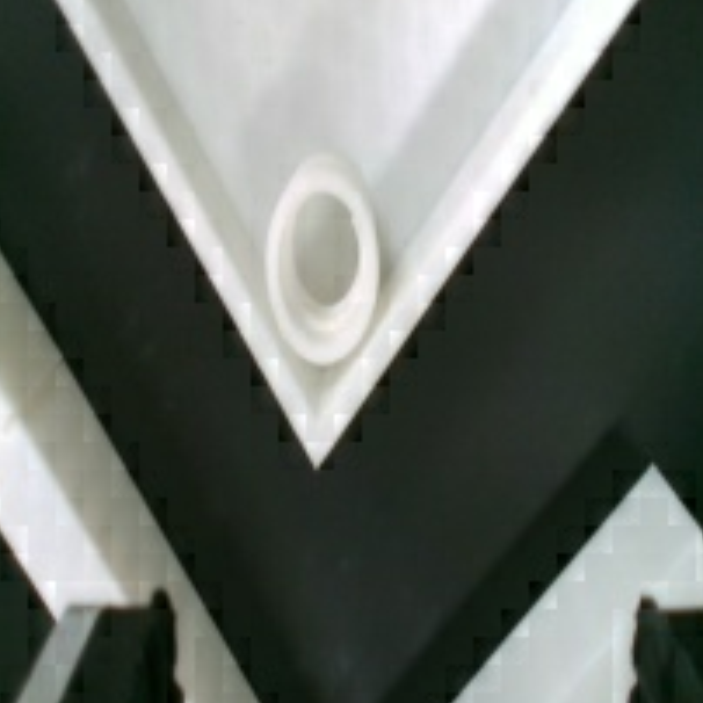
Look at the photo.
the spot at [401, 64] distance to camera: 6.8 inches.
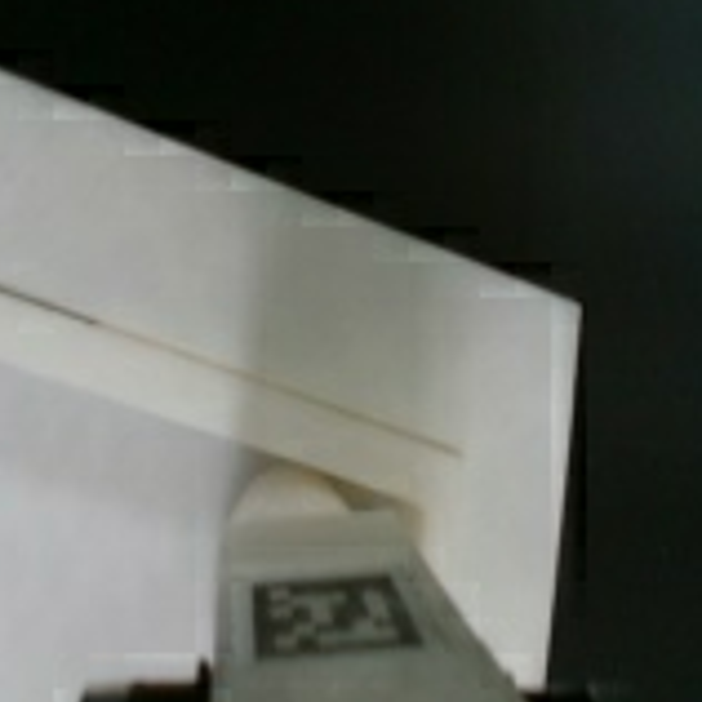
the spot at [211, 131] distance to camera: 5.9 inches.
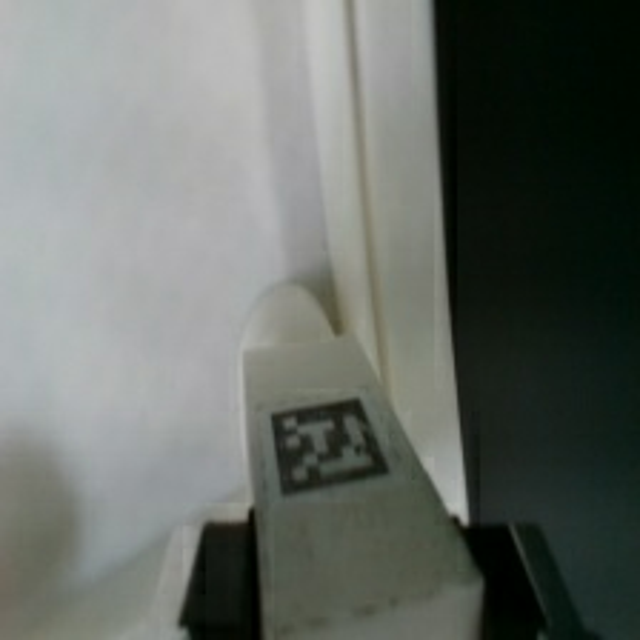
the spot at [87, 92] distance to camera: 5.1 inches.
